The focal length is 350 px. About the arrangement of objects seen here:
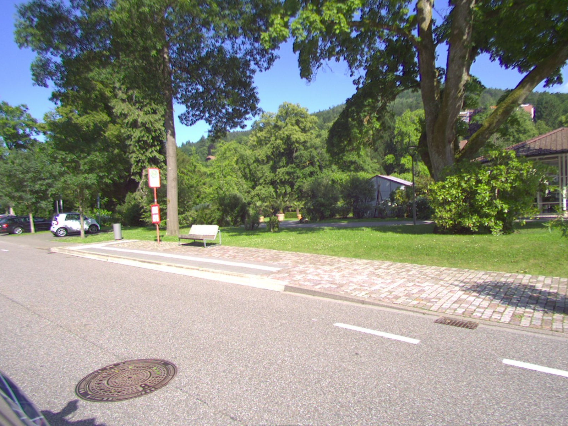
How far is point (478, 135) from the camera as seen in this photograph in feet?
40.9

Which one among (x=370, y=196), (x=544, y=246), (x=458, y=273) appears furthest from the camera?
(x=370, y=196)

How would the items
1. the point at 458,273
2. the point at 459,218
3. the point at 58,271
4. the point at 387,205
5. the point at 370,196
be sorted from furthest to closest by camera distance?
the point at 370,196 → the point at 387,205 → the point at 459,218 → the point at 58,271 → the point at 458,273

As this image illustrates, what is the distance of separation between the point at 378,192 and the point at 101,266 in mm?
23871

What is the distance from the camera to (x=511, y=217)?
10.6 metres

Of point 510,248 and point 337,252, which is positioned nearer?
point 510,248

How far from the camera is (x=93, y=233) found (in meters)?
24.9

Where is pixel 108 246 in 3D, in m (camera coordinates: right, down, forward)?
(-7.56, 1.39, 15.34)

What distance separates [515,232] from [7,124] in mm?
57528

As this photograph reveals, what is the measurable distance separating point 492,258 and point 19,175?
31.7 metres

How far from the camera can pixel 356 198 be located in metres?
27.8

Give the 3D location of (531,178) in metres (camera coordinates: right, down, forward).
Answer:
(7.07, -0.97, 10.00)

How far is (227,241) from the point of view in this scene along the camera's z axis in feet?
46.8

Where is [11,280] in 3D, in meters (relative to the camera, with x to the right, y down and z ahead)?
(-6.87, 1.65, 9.02)

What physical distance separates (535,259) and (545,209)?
146 inches

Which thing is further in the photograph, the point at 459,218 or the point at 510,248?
the point at 459,218

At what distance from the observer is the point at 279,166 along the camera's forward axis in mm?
75531

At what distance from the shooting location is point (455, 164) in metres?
11.8

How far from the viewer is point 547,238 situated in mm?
8549

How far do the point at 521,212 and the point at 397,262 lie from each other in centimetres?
492

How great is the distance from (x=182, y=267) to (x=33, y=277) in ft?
13.0

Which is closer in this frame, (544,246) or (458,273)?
(458,273)

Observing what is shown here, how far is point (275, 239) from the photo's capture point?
46.5 ft
